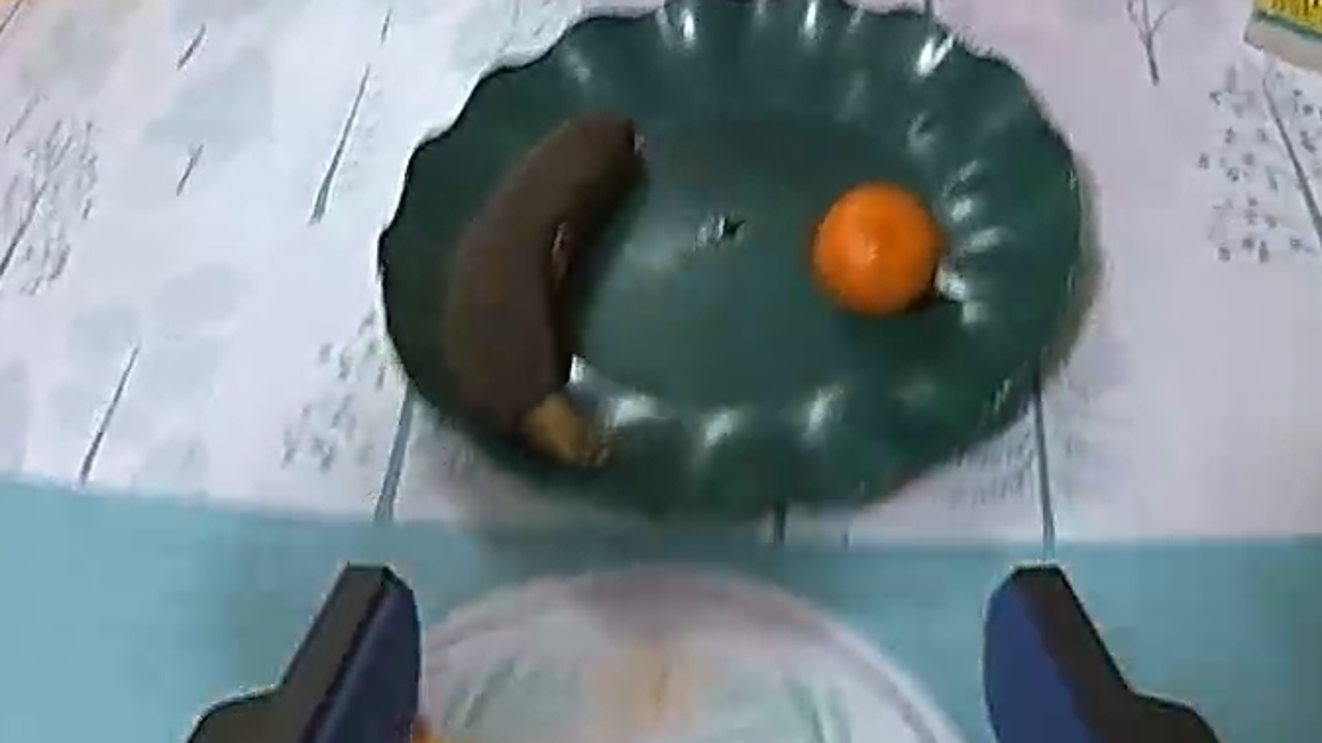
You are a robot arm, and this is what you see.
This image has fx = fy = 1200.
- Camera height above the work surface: 32 centimetres
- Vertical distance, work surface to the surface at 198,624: 0 centimetres
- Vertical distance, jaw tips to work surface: 20 centimetres
